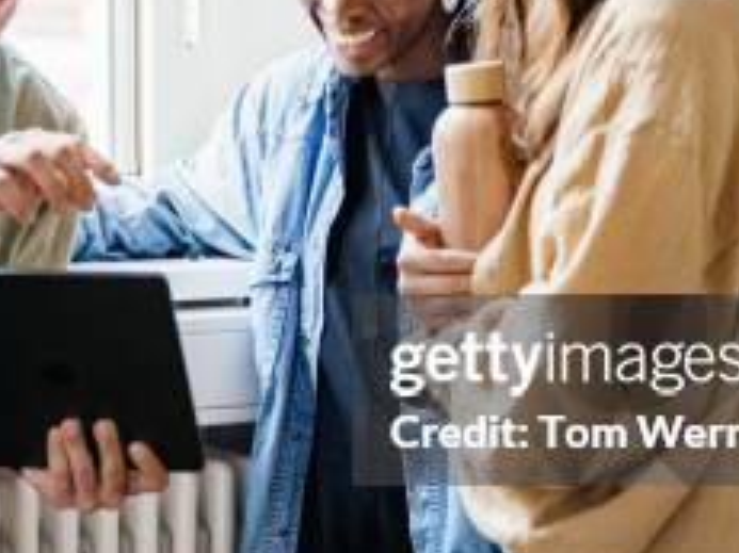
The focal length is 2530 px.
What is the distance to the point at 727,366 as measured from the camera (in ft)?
6.48

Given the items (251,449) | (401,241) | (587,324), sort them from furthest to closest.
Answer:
(251,449) > (401,241) > (587,324)

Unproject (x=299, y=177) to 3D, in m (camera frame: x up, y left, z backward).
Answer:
(0.10, 0.07, -2.57)

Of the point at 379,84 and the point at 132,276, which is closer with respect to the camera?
the point at 132,276

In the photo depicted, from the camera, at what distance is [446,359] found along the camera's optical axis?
229cm

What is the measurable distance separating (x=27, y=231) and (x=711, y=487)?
0.71 m

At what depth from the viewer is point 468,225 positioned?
2138 mm

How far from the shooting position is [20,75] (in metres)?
2.32

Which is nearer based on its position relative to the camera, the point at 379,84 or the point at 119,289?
the point at 119,289

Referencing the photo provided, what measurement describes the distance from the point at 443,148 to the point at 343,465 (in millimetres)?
503

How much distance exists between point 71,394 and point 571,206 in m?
0.50

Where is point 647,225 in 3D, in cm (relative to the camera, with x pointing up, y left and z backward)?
(4, -20, -188)

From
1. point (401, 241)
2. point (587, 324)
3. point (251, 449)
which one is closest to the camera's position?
point (587, 324)

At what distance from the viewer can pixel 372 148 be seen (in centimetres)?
253

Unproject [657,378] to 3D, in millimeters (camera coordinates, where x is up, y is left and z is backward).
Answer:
(-79, -222, -1989)

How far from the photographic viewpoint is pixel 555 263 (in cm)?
195

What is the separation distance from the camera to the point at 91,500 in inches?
88.6

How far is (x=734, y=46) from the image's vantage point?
1.89 m

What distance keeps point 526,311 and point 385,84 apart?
59 centimetres

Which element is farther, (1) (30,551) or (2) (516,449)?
(1) (30,551)

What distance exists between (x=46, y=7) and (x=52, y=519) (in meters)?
0.73

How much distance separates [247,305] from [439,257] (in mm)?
650

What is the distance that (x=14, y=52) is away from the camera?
7.67ft
